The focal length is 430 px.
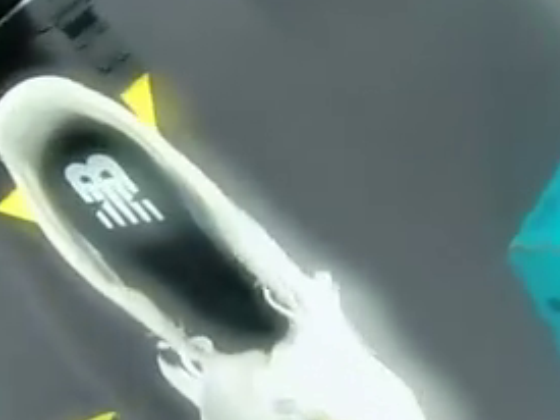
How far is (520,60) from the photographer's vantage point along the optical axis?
35.7 centimetres

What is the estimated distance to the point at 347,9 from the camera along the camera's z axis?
325 mm

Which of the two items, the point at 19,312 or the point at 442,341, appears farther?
the point at 442,341

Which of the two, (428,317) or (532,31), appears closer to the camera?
(428,317)

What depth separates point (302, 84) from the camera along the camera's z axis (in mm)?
308

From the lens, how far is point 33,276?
25.5 cm

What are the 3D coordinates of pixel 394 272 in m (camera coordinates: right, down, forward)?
(0.083, 0.043, 0.303)

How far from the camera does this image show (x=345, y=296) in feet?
0.963

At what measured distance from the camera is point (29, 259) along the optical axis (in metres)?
0.256

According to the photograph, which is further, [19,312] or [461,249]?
[461,249]

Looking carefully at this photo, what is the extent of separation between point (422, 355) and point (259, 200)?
0.550 feet

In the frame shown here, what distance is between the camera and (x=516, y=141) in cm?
34.2

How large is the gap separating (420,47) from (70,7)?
0.269 metres

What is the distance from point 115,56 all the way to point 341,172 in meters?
0.170

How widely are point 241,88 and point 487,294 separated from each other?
24.8cm

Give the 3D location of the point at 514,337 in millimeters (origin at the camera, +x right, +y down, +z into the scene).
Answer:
(205, 101, 319)

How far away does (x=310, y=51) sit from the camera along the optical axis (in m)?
0.313
